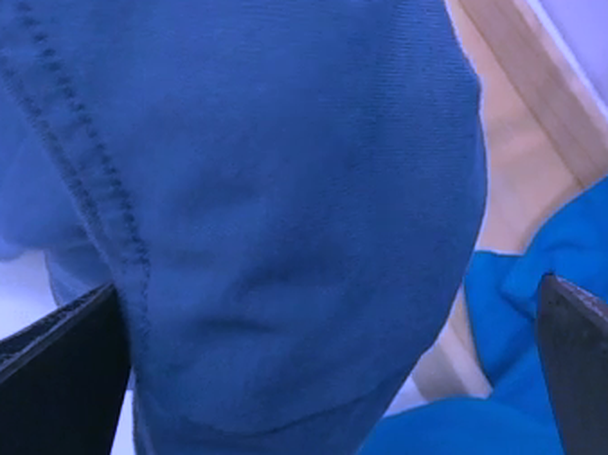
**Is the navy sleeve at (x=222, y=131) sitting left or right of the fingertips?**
left

